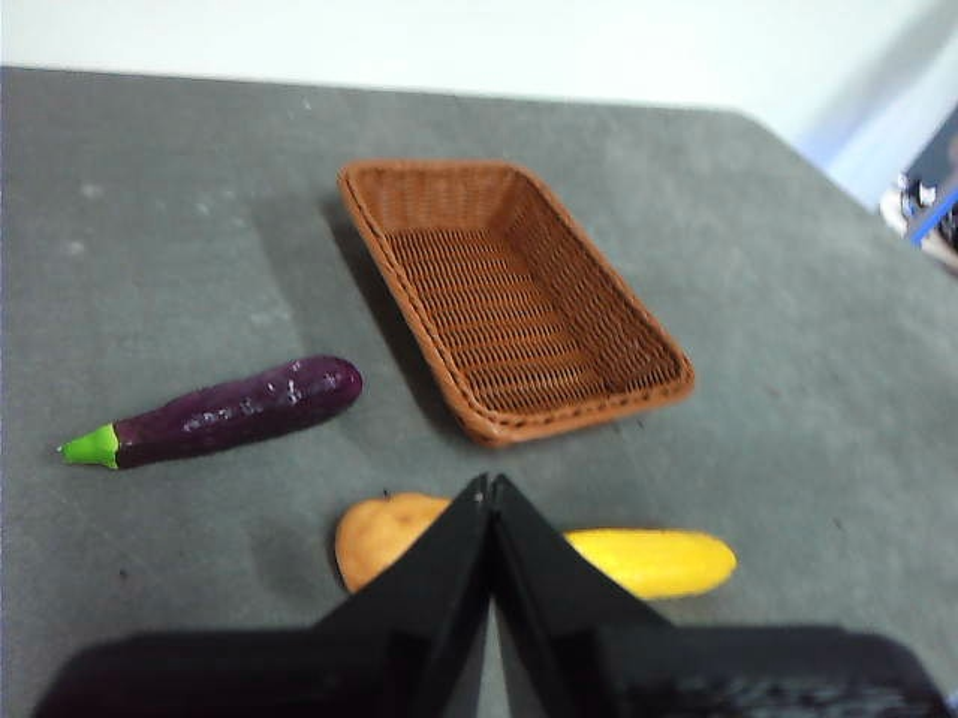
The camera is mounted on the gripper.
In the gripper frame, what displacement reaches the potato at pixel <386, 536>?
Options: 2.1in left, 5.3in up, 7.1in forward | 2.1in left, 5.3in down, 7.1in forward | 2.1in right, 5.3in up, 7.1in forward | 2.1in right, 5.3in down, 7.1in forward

2.1in left, 5.3in down, 7.1in forward

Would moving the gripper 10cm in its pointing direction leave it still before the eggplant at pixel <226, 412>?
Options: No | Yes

Yes

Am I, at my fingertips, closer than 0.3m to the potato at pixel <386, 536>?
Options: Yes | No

Yes

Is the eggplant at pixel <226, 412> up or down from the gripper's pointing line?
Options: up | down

down

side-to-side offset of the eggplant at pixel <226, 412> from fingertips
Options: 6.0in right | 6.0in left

6.0in left

